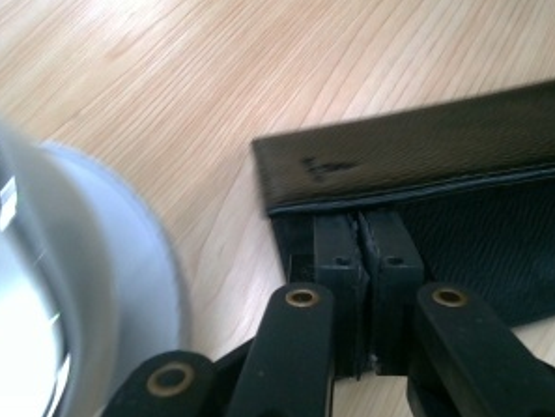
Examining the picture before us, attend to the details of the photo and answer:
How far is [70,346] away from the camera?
0.09 m

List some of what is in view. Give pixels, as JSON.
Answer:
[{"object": "black pouch", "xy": [512, 182]}]

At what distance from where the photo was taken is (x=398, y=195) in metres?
0.10

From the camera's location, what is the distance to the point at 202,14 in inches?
8.55

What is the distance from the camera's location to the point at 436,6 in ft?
0.70

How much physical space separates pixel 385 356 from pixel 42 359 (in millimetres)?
125

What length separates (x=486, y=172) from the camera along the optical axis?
95mm

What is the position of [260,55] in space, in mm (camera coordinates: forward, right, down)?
(206, -8, -77)

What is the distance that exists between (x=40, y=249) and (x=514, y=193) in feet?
0.55

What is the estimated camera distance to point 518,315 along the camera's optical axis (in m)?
0.14

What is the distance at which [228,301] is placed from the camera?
6.41 inches

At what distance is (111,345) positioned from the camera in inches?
4.21

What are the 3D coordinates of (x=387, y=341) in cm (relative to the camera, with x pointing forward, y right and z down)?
(7.9, 2.2, 2.7)

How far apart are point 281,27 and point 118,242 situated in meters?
0.13

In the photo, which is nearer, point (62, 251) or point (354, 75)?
point (62, 251)

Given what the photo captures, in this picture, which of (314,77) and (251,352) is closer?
(251,352)

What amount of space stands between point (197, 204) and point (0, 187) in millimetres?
95

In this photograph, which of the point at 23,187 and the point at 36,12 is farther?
the point at 36,12
